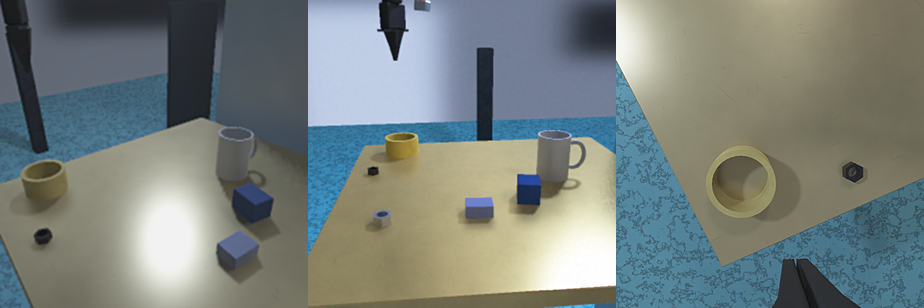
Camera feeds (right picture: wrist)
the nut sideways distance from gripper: 12.9cm right
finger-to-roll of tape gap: 24.7cm
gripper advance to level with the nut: 25.5cm
